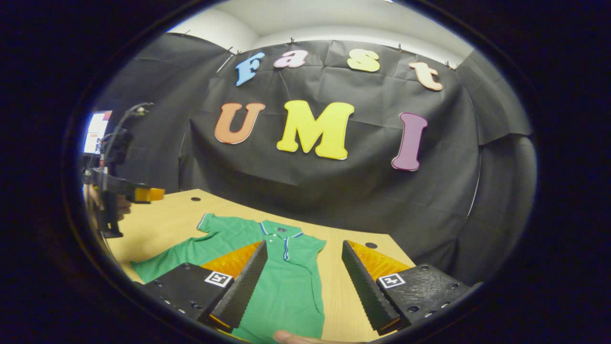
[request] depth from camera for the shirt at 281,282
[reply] 27.2 centimetres.
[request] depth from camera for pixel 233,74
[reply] 77.1 centimetres.
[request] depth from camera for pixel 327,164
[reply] 68.6 centimetres.
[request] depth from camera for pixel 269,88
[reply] 74.7 centimetres.
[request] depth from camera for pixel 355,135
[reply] 64.6 centimetres.
